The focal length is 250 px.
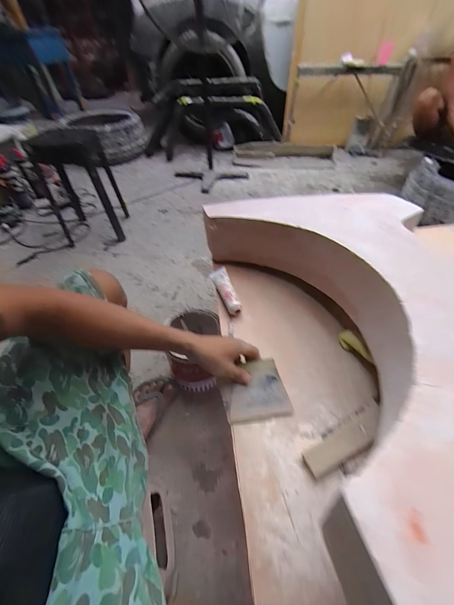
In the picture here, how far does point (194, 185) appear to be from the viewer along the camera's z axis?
1.696 metres

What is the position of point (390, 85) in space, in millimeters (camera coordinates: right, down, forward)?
(1118, -1476, 1742)

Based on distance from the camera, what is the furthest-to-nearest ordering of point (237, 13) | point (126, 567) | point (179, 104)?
point (179, 104) > point (237, 13) > point (126, 567)

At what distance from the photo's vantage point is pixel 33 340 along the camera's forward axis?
40.5 cm

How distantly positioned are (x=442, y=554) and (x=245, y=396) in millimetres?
321

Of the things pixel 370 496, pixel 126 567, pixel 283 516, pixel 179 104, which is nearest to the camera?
pixel 370 496

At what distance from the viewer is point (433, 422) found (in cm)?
22.8

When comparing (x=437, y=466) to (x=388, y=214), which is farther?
(x=388, y=214)

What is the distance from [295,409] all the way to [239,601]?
1.242ft

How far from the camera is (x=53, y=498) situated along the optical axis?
31.3 cm

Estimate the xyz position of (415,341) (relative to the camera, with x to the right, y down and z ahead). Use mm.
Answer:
(232, 48, 305)

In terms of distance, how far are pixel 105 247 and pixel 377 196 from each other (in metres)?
1.161

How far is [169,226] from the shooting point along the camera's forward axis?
54.96 inches

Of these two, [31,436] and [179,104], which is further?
[179,104]

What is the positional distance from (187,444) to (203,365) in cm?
38.2

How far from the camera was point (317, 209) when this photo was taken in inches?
26.26

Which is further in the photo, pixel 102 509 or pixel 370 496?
pixel 102 509

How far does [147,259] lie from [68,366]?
0.836 metres

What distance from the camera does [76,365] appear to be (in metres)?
0.413

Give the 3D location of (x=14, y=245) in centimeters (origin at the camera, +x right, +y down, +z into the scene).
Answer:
(-107.7, -28.6, 130.8)

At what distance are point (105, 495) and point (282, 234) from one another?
0.588 metres

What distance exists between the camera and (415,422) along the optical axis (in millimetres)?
231

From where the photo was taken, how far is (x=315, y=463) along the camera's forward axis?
38.9 cm
